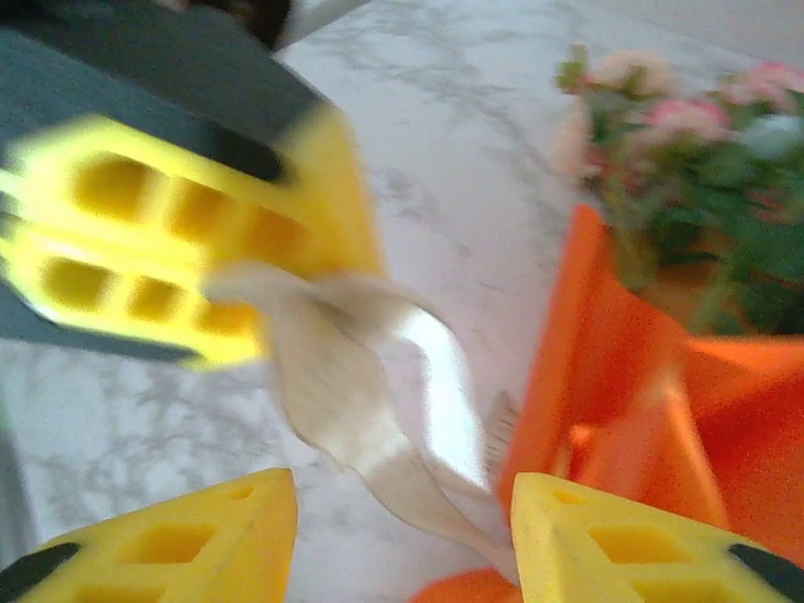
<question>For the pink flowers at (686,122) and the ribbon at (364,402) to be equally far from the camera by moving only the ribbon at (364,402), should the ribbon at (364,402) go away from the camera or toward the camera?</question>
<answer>away from the camera</answer>
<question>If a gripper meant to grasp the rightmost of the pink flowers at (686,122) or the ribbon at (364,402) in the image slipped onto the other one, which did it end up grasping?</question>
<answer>the ribbon</answer>
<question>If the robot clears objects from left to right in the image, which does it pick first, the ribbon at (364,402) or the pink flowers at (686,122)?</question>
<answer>the ribbon</answer>
